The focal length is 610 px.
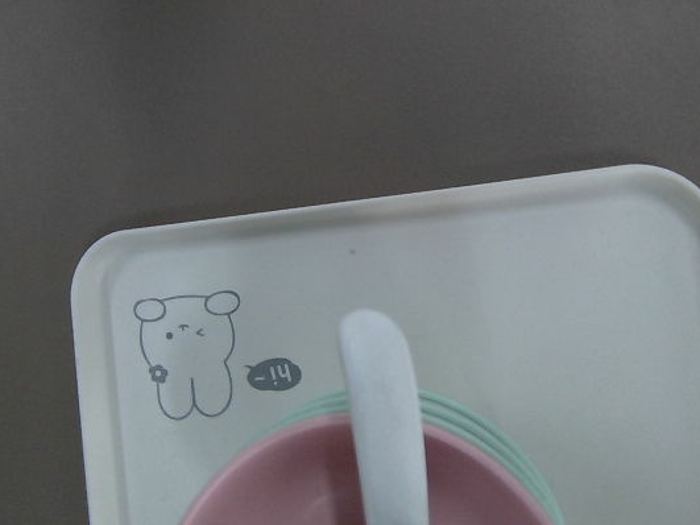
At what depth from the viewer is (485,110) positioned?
0.915 feet

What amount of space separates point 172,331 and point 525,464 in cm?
18.2

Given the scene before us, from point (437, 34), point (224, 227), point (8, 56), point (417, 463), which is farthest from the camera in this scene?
point (8, 56)

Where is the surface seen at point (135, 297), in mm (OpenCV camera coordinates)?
(-113, 18, 320)

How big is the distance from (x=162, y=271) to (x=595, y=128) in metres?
0.220

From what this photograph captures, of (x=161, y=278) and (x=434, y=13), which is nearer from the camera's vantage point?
(x=434, y=13)

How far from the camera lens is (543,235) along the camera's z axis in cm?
27.2

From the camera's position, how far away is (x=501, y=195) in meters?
0.275

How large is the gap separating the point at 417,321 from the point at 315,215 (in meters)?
0.070

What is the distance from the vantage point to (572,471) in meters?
0.270

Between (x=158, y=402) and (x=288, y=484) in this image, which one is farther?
(x=158, y=402)

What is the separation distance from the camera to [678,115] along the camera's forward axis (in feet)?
0.854

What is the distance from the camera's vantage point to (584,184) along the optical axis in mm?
266

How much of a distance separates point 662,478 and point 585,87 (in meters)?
0.172

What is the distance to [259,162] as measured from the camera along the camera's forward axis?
304 mm

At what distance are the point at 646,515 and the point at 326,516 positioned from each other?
14.1cm

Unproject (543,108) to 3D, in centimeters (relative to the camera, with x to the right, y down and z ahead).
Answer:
(8.7, -6.9, 27.3)

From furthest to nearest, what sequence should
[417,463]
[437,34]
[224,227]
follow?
[224,227] > [437,34] > [417,463]

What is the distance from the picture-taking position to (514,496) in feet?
0.613

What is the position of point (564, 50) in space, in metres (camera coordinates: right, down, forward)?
(0.096, -0.095, 0.271)

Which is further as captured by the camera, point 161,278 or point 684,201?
point 161,278

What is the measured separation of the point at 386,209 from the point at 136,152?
0.138m

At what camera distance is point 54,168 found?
33.2 centimetres
